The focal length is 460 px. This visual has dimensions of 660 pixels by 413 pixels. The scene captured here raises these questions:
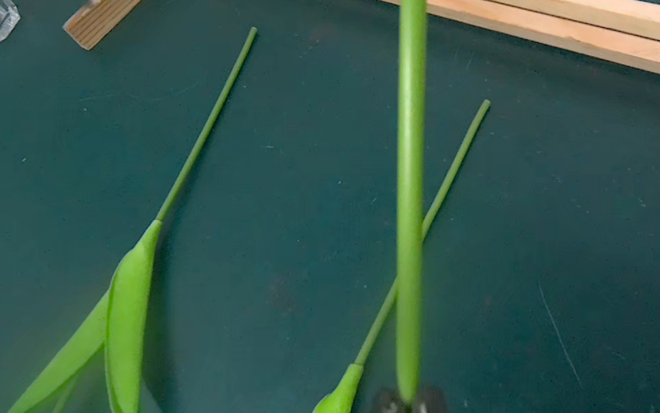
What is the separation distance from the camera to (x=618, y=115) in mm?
251

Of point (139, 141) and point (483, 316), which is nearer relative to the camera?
point (483, 316)

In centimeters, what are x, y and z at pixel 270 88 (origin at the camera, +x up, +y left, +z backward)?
(8.3, 4.1, -34.4)

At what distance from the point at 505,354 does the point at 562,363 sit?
1.01 inches

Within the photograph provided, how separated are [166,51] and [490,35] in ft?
0.88

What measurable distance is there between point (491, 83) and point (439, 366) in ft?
0.56

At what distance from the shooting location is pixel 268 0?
0.40 metres

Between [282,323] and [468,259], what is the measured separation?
10.5 cm

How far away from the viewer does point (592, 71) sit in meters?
0.27

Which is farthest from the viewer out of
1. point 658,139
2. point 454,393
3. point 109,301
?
point 109,301

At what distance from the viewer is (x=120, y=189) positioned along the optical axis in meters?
0.34

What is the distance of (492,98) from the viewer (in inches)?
11.12

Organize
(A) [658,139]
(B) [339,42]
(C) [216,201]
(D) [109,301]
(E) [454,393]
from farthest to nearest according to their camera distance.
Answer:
(B) [339,42] > (C) [216,201] > (D) [109,301] > (A) [658,139] > (E) [454,393]

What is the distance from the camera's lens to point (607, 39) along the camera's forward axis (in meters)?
0.26

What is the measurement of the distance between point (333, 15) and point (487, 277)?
0.23 metres

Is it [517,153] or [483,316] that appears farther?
[517,153]

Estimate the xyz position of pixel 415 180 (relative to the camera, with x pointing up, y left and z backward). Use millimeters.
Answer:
(5, -17, -87)

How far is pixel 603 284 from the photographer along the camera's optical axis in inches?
8.47

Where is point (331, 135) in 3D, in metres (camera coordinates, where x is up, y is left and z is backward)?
(0.046, -0.003, -0.307)

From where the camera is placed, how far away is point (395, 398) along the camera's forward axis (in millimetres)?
96

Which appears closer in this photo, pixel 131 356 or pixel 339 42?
pixel 131 356

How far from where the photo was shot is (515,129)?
26.8 centimetres

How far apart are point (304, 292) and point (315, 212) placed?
0.05 metres
